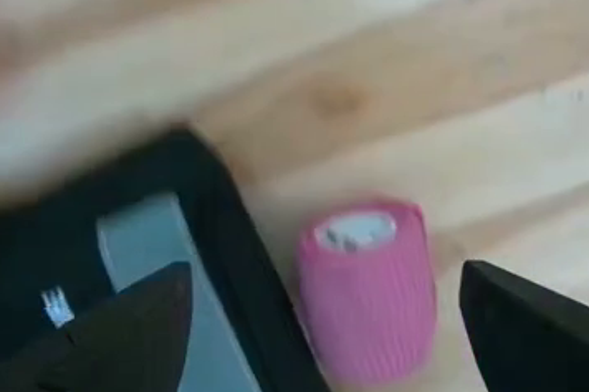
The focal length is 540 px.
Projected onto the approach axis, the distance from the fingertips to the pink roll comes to 6.0 centimetres.
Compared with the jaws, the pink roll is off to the right.
